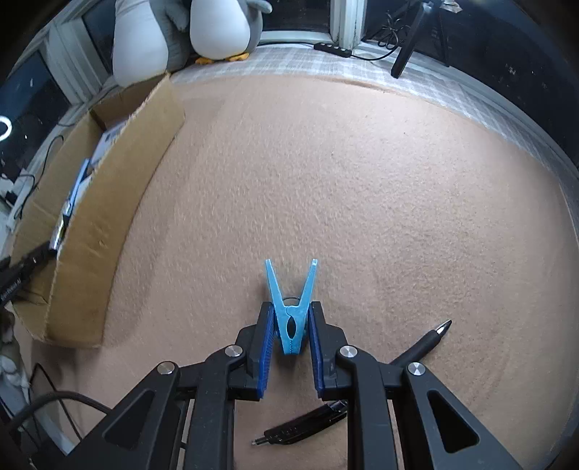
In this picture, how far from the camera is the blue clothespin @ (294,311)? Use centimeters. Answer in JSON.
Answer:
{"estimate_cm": 11.1}
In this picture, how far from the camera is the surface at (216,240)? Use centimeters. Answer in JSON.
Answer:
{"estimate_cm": 15.1}
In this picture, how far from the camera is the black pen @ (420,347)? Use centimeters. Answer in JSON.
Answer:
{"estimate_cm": 11.2}
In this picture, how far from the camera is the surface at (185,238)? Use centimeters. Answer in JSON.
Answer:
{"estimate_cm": 15.3}
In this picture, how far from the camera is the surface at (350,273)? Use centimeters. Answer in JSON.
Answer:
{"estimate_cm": 14.0}
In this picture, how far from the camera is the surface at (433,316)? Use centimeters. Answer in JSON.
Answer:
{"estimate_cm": 12.6}
